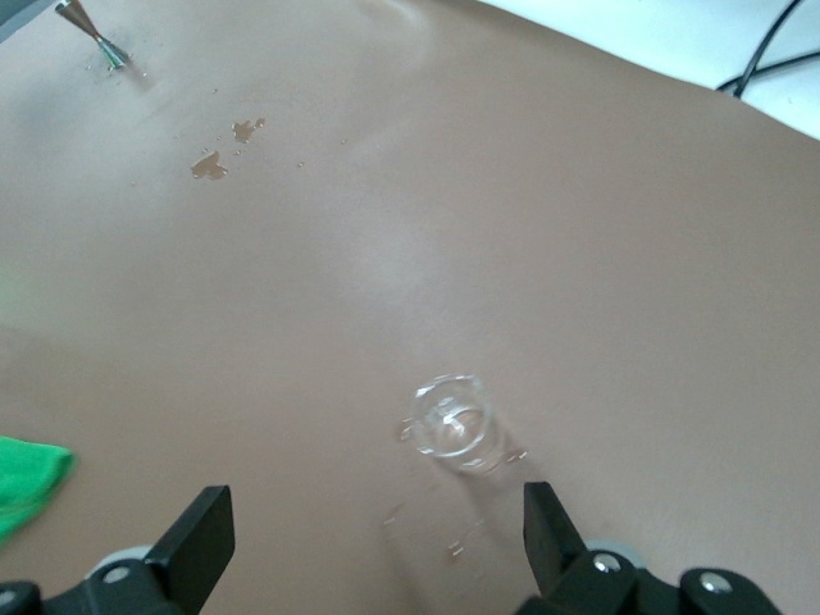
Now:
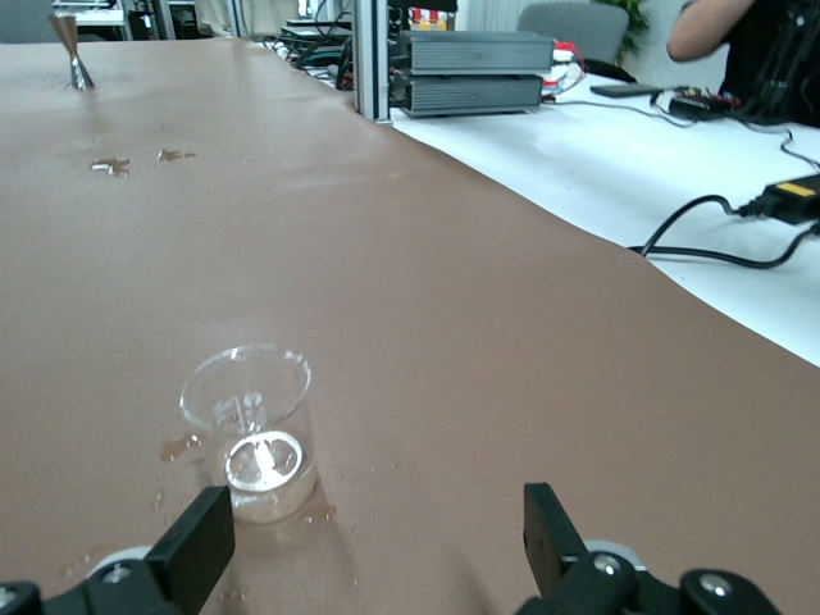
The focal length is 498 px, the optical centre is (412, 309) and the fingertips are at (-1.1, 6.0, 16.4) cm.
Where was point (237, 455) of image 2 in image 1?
[446, 433]
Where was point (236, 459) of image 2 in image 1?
[446, 436]
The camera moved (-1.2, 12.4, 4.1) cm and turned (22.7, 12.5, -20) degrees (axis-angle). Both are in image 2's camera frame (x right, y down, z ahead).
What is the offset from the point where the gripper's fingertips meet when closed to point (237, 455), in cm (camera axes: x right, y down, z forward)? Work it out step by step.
Same point in image 1: (446, 433)
Lens distortion: small
With the camera's turn undone = (446, 433) rotated by (-22.7, -12.5, 20) degrees = (237, 666)
Disparity in y = 666 - 455 = 211 px
Pixels from centre = 666 - 309 = 357 px
Depth = (focal length * move down - pixels from centre * move ahead) / disparity = (498 * 12.4 - 357 * 4.1) / 211 = (6175.2 - 1463.7) / 211 = 4711.5 / 211 = 22.3 cm
Right of the camera = (x - centre x) * depth / focal length = (237 - 412) * 22.3 / 498 = -7.8 cm
Down from the camera = (y - centre y) * depth / focal length = (455 - 309) * 22.3 / 498 = 6.5 cm
From the fingertips = (right, down, depth) - fingertips = (-7.8, 6.5, 22.3) - (-1.1, 6.0, 16.4) = (-6.7, 0.5, 5.9) cm
Is that point where the fingertips would close? no
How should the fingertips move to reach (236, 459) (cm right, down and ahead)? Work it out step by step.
Same point in image 1: (446, 436)
Lens distortion: small
With the camera's turn undone = (446, 436) rotated by (-22.7, -12.5, 20) degrees = (236, 670)
Disparity in y = 670 - 459 = 211 px
Pixels from centre = 670 - 309 = 361 px
Depth = (focal length * move down - pixels from centre * move ahead) / disparity = (498 * 12.4 - 361 * 4.1) / 211 = (6175.2 - 1480.1) / 211 = 4695.1 / 211 = 22.3 cm
Right of the camera = (x - centre x) * depth / focal length = (236 - 412) * 22.3 / 498 = -7.9 cm
Down from the camera = (y - centre y) * depth / focal length = (459 - 309) * 22.3 / 498 = 6.7 cm
From the fingertips = (right, down, depth) - fingertips = (-7.9, 6.7, 22.3) - (-1.1, 6.0, 16.4) = (-6.8, 0.7, 5.9) cm
Is that point where the fingertips would close? no
